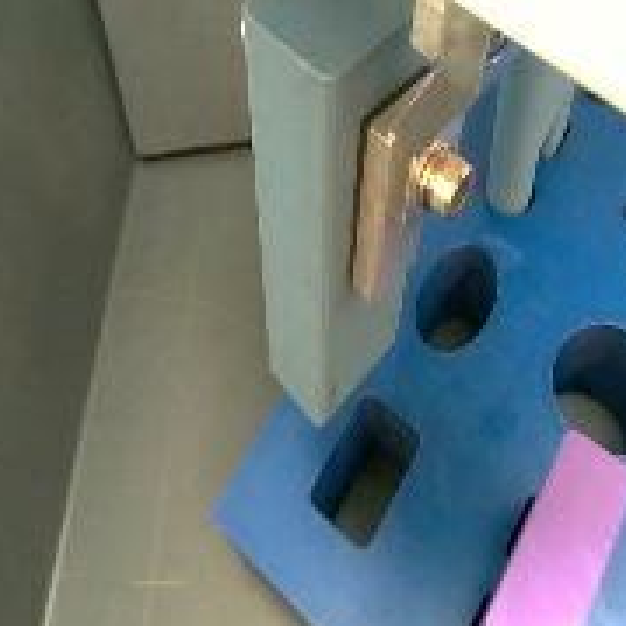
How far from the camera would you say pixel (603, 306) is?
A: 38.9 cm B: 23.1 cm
B
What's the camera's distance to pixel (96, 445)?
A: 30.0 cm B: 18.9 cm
A
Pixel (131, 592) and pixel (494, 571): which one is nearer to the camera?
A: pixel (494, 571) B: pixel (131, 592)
A
